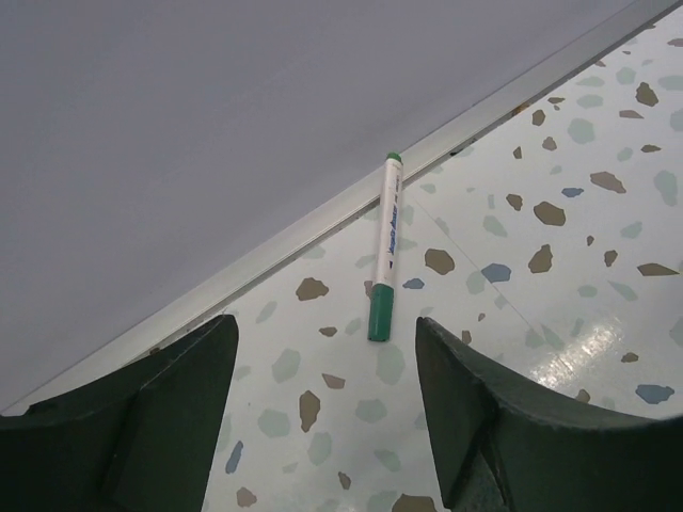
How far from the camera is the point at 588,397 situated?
20.0cm

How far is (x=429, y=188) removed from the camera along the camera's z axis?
0.267 metres

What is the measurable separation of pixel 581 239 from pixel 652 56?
0.154 meters

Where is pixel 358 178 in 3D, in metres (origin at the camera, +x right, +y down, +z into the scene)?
(0.007, -0.056, 0.289)

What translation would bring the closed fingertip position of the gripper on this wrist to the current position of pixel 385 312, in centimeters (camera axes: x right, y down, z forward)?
(2.9, 0.5, 8.3)

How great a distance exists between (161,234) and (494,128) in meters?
0.225

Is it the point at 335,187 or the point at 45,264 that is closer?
the point at 45,264

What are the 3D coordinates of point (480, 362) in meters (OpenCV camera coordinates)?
(0.032, 0.025, 0.101)

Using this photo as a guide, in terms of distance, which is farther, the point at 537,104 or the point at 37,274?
the point at 537,104

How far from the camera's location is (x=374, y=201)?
27.4 centimetres

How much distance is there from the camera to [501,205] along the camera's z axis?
0.253 metres

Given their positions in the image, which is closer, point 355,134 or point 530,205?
point 530,205

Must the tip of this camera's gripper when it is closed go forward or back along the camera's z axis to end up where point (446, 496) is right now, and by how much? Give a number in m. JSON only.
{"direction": "back", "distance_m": 0.042}

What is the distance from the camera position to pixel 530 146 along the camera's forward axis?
0.874ft

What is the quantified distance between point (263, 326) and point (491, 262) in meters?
0.138

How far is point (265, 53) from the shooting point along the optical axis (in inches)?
7.85

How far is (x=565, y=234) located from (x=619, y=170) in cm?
5.6

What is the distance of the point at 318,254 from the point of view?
0.261 metres

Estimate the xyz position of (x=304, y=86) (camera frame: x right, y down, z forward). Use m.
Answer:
(-0.024, -0.094, 0.226)

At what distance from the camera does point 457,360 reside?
0.100 metres

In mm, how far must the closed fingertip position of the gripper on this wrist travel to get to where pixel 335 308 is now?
96

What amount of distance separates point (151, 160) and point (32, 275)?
90 millimetres

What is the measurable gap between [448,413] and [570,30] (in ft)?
1.070

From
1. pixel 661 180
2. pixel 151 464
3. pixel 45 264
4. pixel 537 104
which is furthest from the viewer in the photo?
pixel 537 104

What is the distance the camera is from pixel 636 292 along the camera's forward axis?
21.6 centimetres

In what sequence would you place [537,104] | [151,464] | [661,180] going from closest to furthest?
1. [151,464]
2. [661,180]
3. [537,104]

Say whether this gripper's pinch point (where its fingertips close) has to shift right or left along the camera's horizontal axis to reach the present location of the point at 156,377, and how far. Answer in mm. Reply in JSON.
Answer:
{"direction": "left", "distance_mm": 33}
